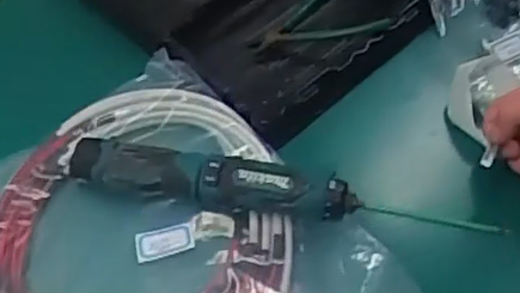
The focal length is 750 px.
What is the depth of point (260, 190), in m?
0.651
